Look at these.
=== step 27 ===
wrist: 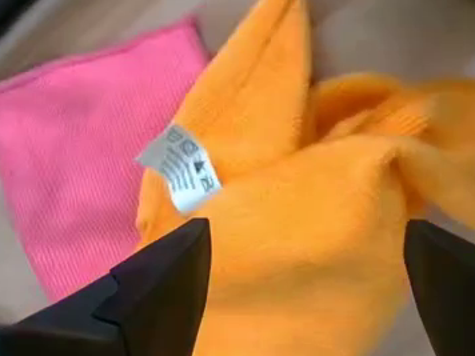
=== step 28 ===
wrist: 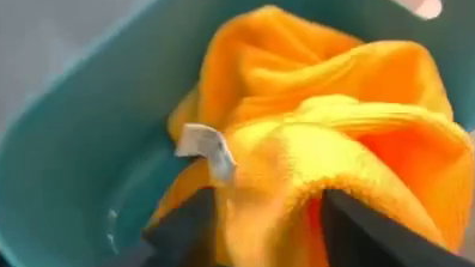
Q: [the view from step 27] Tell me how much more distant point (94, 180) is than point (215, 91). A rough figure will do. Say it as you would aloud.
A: Thirty-seven millimetres.
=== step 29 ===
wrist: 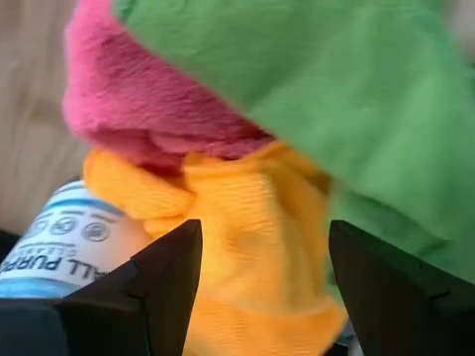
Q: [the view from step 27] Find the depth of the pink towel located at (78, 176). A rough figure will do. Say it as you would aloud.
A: Two hundred six millimetres.
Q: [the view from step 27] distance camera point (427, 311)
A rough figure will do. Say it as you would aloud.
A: Ninety-one millimetres.
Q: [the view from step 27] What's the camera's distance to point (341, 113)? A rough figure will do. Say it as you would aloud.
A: One hundred seventy-seven millimetres.
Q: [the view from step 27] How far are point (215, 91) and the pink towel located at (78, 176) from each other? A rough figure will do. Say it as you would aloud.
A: Eighty-two millimetres.
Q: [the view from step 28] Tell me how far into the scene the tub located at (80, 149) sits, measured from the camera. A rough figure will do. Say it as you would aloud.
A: Two hundred fourteen millimetres.
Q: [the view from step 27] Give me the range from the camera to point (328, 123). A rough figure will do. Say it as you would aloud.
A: One hundred seventy-eight millimetres.
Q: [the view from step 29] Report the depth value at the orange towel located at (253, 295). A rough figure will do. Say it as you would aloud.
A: One hundred thirty-six millimetres.
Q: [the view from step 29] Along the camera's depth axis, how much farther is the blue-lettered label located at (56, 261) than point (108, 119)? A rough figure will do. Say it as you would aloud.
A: Twenty-six millimetres.
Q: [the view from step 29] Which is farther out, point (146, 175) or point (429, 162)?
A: Point (146, 175).
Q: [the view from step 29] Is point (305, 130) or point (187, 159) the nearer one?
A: Point (305, 130).
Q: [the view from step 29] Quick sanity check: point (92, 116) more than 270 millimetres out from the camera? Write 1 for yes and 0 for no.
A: 0
